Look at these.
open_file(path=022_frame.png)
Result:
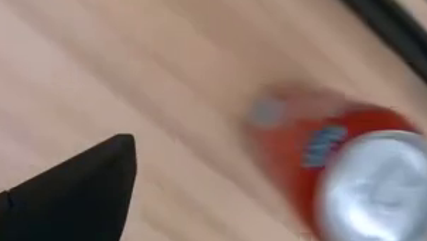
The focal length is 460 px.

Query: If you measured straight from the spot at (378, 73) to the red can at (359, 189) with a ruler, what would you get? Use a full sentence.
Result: The distance separating the spot at (378, 73) and the red can at (359, 189) is roughly 14.6 cm.
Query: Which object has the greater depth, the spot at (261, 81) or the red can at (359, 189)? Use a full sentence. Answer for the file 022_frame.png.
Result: Comparing the spot at (261, 81) with the red can at (359, 189), the object at greater depth is the spot at (261, 81).
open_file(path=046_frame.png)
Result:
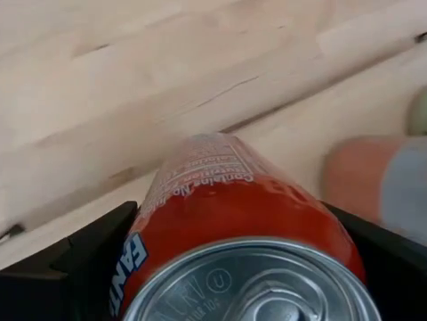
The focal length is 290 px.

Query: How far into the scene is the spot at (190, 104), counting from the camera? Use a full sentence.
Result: Seen from the camera, the spot at (190, 104) lies at a depth of 23.1 cm.
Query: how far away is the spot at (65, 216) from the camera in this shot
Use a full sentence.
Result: Measured from the camera, the spot at (65, 216) is 21.0 cm away.
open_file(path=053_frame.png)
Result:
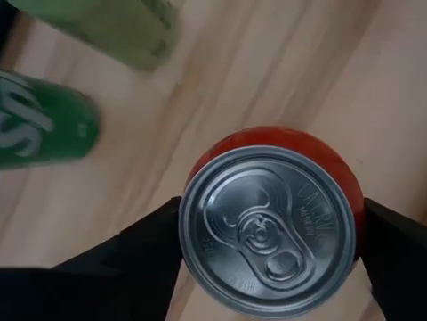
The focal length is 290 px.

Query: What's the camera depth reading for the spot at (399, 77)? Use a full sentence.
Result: The spot at (399, 77) has a depth from the camera of 21.1 cm.
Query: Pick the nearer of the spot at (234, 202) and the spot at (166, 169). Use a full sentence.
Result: In the comparison between the spot at (234, 202) and the spot at (166, 169), the closer to the camera is the spot at (234, 202).
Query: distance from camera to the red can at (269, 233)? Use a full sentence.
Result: In camera coordinates, the red can at (269, 233) has a depth of 8.4 cm.
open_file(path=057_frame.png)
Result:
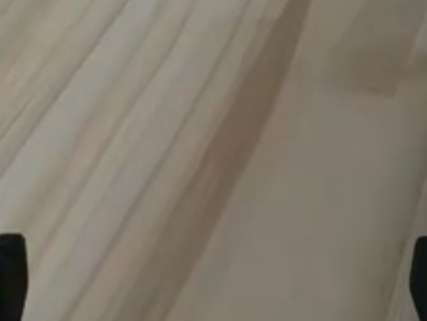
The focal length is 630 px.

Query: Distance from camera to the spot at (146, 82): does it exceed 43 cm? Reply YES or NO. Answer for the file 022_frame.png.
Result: NO.
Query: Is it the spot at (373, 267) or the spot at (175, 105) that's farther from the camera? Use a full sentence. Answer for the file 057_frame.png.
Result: Of the spot at (373, 267) and the spot at (175, 105), the camera is farther from the spot at (175, 105).
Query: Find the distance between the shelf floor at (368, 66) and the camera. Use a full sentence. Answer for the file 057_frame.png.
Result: The distance from the camera to the shelf floor at (368, 66) comes out to 40.8 cm.
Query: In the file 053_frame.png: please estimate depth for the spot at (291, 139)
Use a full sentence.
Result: The spot at (291, 139) appears at a camera distance of 8.4 cm.
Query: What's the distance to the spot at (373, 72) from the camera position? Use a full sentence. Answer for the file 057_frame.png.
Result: The scene depth at the spot at (373, 72) is 40.5 cm.
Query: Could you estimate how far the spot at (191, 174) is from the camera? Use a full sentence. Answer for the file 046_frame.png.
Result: The scene depth at the spot at (191, 174) is 8.4 cm.
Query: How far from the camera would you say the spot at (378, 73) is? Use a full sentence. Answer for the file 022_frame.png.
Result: Relative to the camera, the spot at (378, 73) sits at a depth of 29.8 cm.
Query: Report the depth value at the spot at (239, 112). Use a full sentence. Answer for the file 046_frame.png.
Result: The picture puts the spot at (239, 112) at a depth of 24.3 cm.
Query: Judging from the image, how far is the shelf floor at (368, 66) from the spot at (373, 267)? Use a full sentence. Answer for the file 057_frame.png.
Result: The real-world distance between the shelf floor at (368, 66) and the spot at (373, 267) is approximately 13.9 cm.
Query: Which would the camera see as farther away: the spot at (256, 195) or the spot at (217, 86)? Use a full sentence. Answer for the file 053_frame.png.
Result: Of the spot at (256, 195) and the spot at (217, 86), the one with the larger depth is the spot at (217, 86).
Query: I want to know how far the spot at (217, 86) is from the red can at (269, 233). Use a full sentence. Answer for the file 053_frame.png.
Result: Taking depth into account, the spot at (217, 86) and the red can at (269, 233) are 17.6 cm apart.
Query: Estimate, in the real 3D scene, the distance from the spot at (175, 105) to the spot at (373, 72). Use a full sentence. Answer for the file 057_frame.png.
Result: The straight-line distance between the spot at (175, 105) and the spot at (373, 72) is 12.9 cm.
